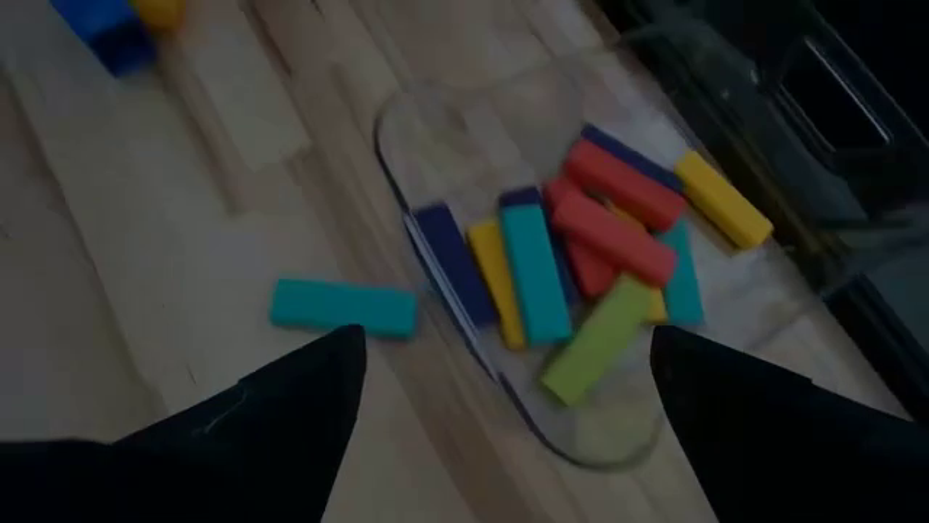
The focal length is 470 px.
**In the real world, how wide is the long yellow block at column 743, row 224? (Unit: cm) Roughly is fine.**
3 centimeters.

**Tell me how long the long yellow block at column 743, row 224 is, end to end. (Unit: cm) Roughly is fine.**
8 centimeters.

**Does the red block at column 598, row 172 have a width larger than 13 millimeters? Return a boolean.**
True

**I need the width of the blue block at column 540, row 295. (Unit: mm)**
24 millimeters.

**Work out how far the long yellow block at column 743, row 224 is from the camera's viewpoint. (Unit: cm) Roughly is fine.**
31 centimeters.

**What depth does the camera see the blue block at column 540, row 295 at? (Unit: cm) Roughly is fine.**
25 centimeters.

